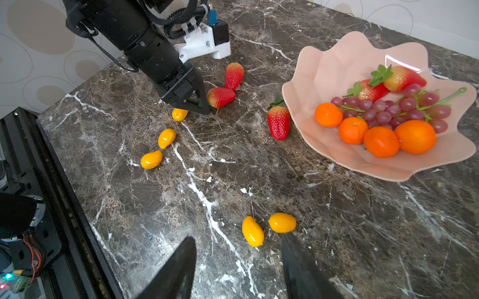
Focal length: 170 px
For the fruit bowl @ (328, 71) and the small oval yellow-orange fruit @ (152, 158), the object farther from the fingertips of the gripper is the fruit bowl.
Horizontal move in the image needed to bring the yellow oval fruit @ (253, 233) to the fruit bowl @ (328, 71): right.
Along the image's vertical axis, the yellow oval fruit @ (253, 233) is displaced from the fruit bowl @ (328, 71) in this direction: down.
